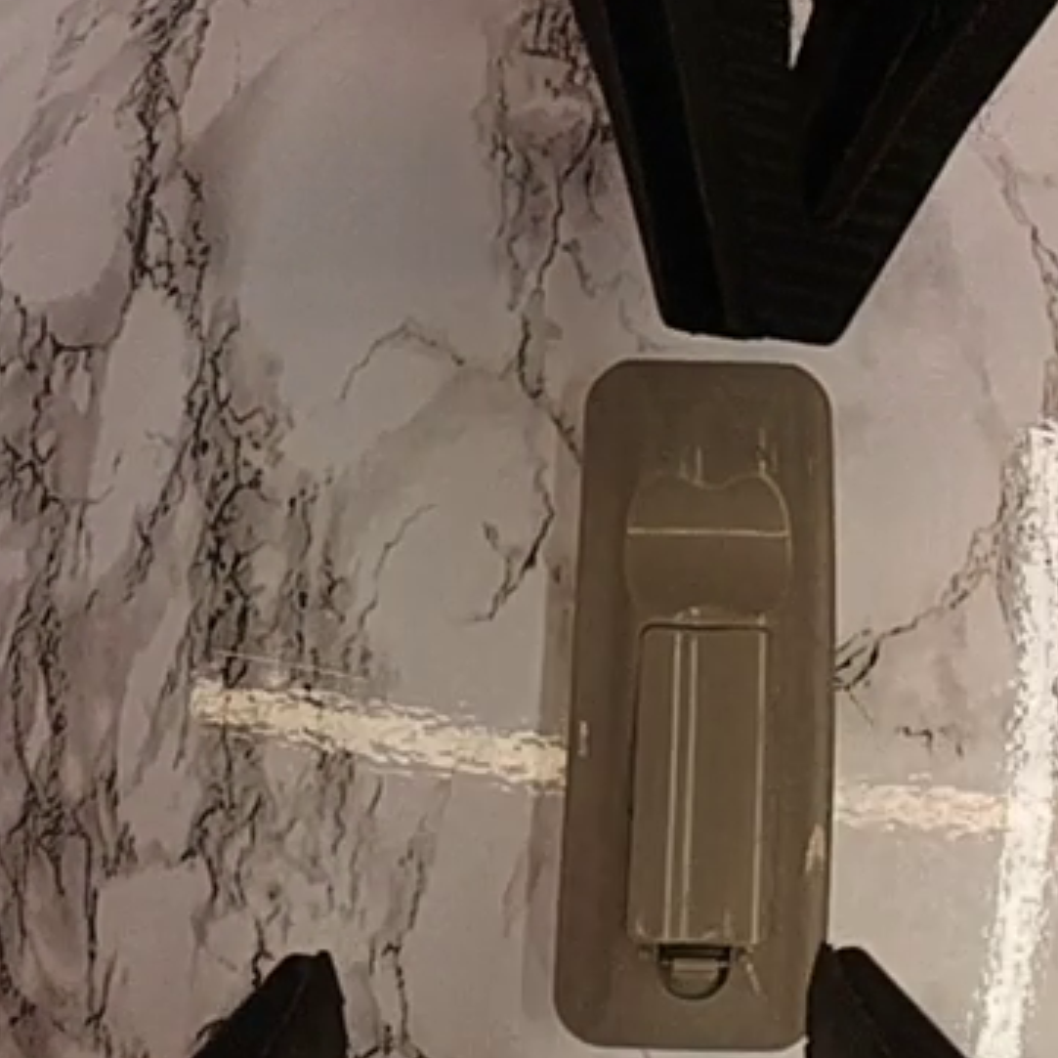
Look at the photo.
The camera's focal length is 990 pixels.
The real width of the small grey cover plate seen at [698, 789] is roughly 4.7 cm.
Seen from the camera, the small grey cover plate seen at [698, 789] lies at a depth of 16.5 cm.
